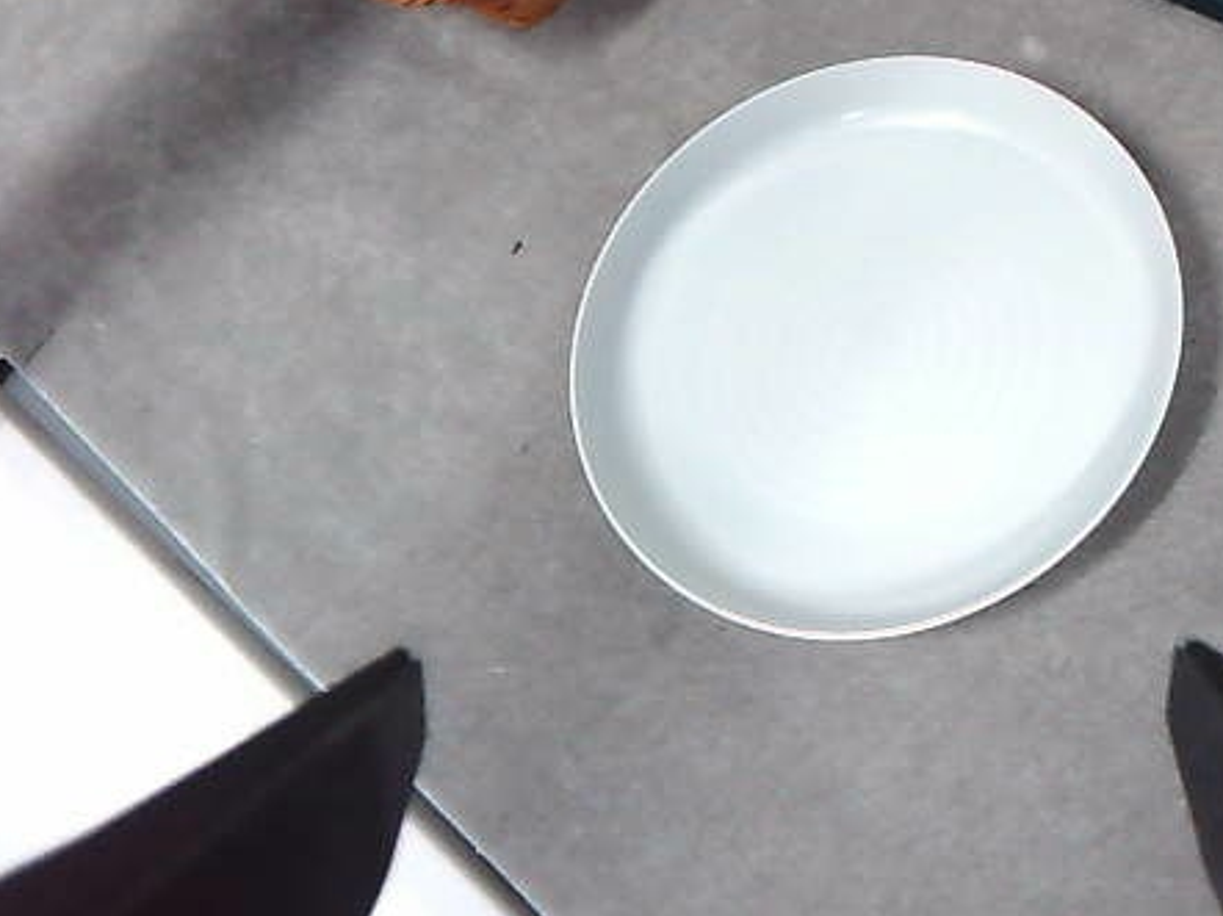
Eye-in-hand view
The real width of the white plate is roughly 185 mm.
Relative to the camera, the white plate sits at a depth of 380 mm.
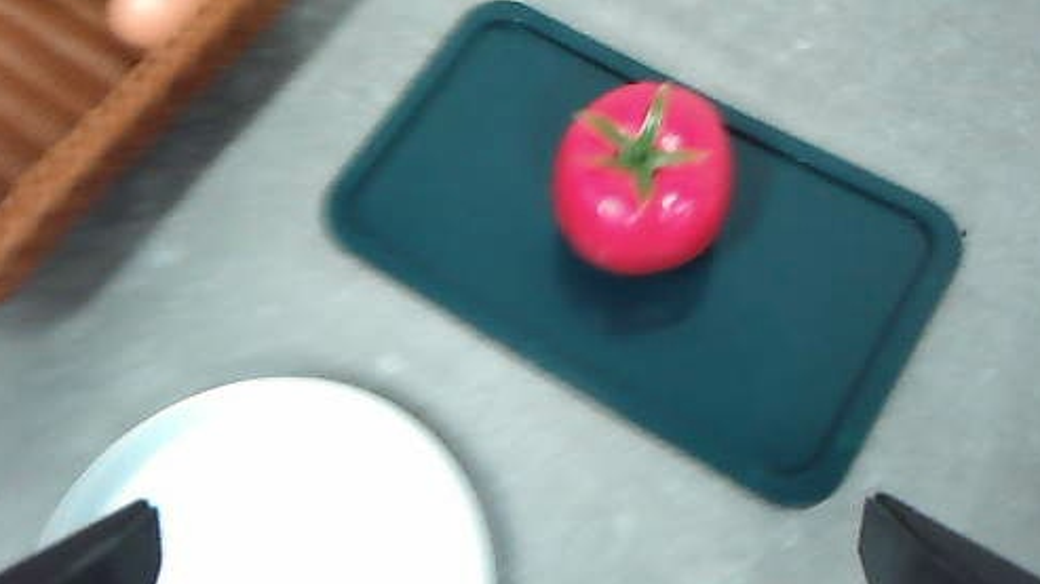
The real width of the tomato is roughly 74 mm.
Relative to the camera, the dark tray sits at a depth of 419 mm.
